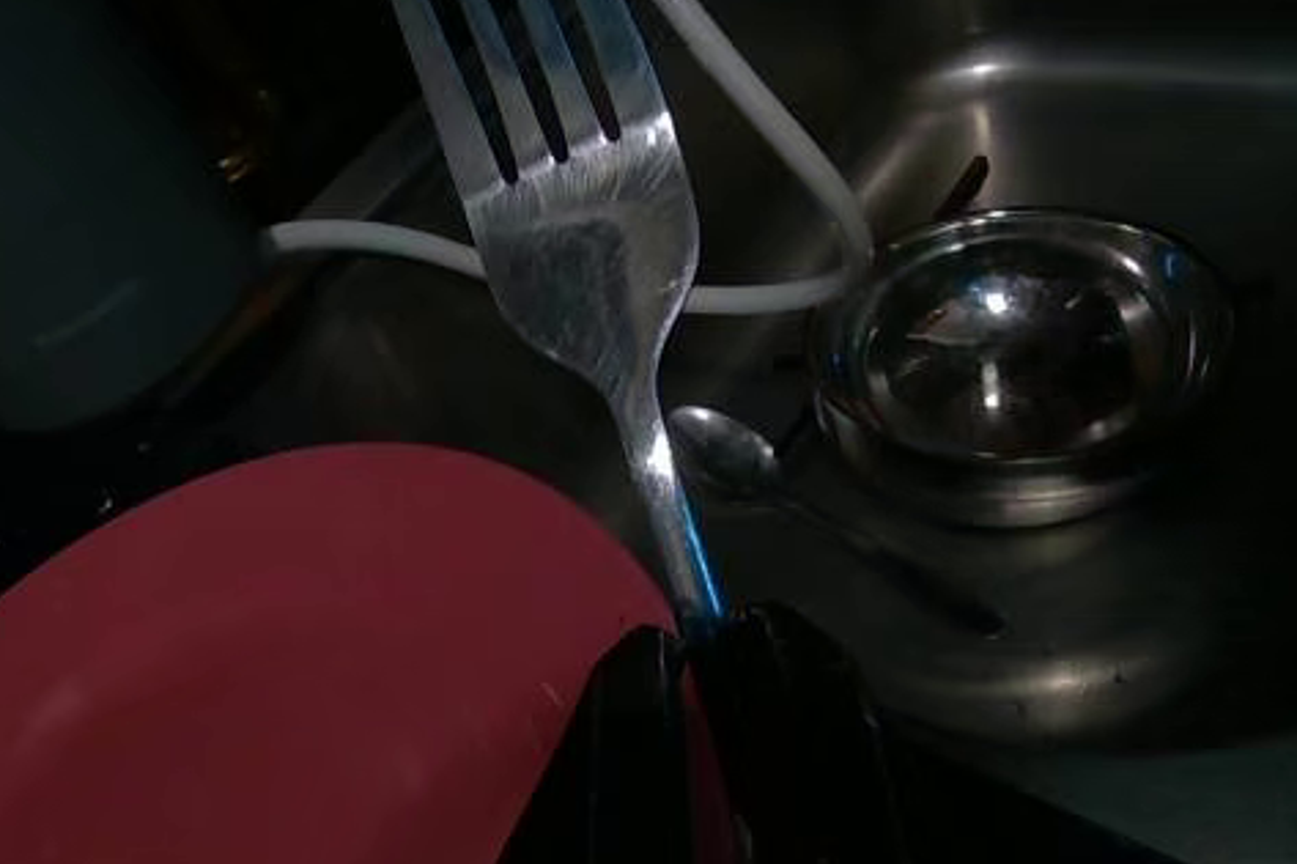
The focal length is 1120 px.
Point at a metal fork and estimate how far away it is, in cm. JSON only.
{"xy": [585, 229], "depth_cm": 11.9}
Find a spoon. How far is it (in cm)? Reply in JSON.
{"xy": [733, 459], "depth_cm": 52.3}
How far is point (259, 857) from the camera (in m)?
0.208
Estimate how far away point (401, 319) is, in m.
0.405
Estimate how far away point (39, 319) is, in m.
0.313
